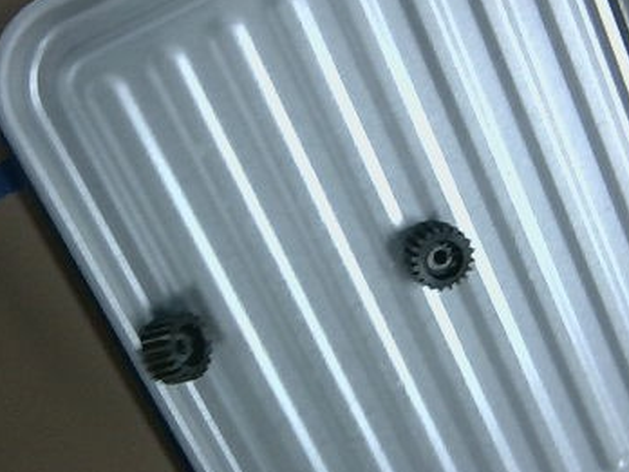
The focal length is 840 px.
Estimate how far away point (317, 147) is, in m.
0.269
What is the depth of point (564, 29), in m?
0.274
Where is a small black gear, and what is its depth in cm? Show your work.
Pixel: (440, 252)
Endpoints: (405, 254), (472, 254)
Size in the image = 472 - 405 = 67 px
Real size ≈ 2.2 cm
Depth = focal length · real size / size in the image = 840 · 2.2 / 67 = 27.6 cm
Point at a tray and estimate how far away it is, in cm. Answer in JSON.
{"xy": [423, 29], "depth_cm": 26.7}
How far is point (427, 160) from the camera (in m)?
0.276
